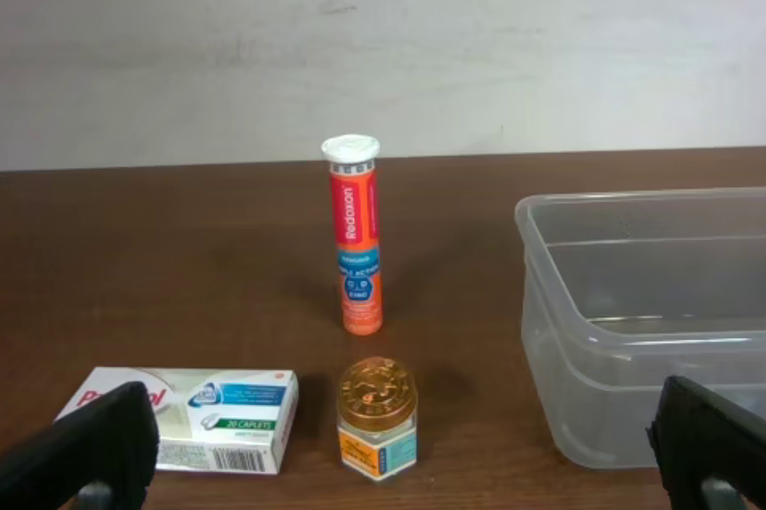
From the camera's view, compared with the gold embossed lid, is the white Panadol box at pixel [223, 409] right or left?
left
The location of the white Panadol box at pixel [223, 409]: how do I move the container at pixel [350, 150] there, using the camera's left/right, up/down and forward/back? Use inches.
left 2.5 inches, down 5.4 inches and back 0.9 inches
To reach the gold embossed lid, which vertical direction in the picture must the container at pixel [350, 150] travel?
down
